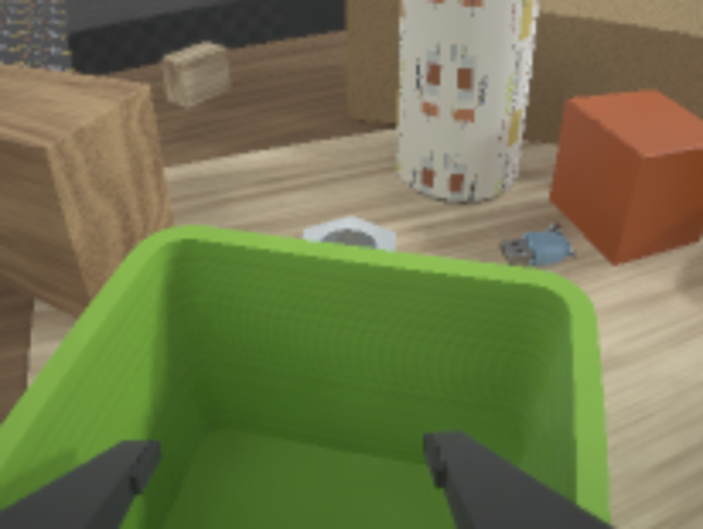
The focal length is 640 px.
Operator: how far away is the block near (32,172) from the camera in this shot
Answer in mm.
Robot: 205 millimeters
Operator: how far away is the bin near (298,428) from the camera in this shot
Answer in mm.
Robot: 199 millimeters
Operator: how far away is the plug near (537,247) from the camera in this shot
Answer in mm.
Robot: 274 millimeters
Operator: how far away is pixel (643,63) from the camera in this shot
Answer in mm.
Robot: 323 millimeters
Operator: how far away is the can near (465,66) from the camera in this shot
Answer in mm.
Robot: 269 millimeters
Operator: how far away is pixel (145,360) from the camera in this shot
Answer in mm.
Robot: 156 millimeters
